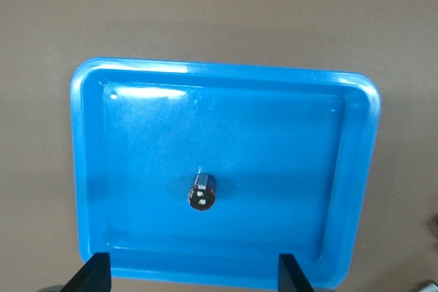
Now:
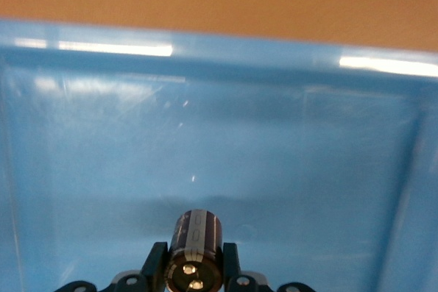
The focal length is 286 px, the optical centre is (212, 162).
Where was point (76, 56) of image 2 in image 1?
[147, 75]
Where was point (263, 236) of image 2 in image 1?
[252, 180]
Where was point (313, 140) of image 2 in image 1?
[280, 121]
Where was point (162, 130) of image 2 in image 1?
[192, 115]
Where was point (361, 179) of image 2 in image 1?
[311, 144]
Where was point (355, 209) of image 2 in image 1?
[308, 163]
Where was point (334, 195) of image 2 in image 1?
[295, 154]
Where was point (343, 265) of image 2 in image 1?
[303, 200]
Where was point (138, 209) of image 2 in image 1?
[177, 163]
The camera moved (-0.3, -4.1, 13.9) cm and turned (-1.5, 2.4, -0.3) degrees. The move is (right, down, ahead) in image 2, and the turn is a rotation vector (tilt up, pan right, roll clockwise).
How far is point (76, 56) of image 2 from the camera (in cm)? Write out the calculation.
Same point in image 1: (147, 75)
Lens distortion: small
With the camera's turn undone = (147, 75) rotated by (1.5, -2.4, 0.3) degrees = (134, 65)
Parallax in x = 134 - 76 = 58 px
Pixels from centre = 134 - 212 = -78 px
Depth = (focal length · move right - pixels from centre · move ahead) / parallax = (286 · (-0.3) - (-78) · 13.9) / 58 = (-85.8 - (-1084.2)) / 58 = 998.4 / 58 = 17.2 cm
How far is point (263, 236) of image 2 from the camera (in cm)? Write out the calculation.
Same point in image 1: (252, 180)
Lens distortion: small
With the camera's turn undone = (252, 180) rotated by (1.5, -2.4, 0.3) degrees = (240, 173)
Parallax in y = 173 - 236 = -63 px
Pixels from centre = 173 - 162 = 11 px
Depth = (focal length · move down - pixels from centre · move ahead) / parallax = (286 · (-4.1) - 11 · 13.9) / (-63) = (-1172.6 - 152.9) / (-63) = -1325.5 / (-63) = 21.0 cm
